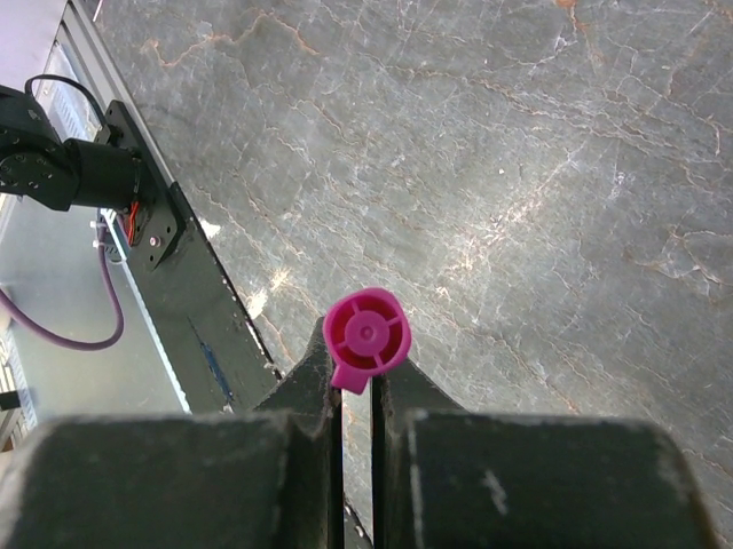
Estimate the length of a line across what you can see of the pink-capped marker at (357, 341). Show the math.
Actual span ≈ 1.7 cm
Edge pixels: (328, 346), (410, 334)
Span in pixels = √((410 − 328)² + (346 − 334)²) = 83 px
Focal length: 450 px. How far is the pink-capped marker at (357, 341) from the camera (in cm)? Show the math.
Depth = focal length × actual span / span in pixels = 450 × 1.7 / 83 = 9.2 cm
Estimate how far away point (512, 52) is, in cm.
23.8
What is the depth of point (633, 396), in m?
0.206
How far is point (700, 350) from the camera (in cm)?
19.1
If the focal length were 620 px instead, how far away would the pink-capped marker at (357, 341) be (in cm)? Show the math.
Depth = focal length × actual span / span in pixels = 620 × 1.7 / 83 = 12.7 cm
